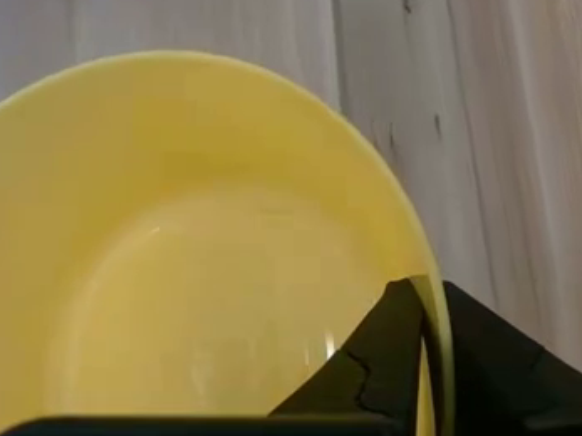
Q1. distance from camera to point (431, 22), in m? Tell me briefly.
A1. The depth is 0.307 metres.

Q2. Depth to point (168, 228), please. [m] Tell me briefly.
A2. Estimated at 0.148 metres.

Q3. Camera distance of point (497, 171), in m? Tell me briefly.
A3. About 0.282 metres.

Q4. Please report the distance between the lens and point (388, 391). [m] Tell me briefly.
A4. Somewhere near 0.063 metres.

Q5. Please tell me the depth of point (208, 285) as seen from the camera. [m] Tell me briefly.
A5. The depth is 0.143 metres.

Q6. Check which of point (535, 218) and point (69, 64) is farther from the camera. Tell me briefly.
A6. I think point (535, 218).

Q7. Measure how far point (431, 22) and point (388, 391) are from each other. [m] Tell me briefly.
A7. About 0.288 metres, straight-line.

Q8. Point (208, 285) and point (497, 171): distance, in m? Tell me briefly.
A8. About 0.196 metres apart.

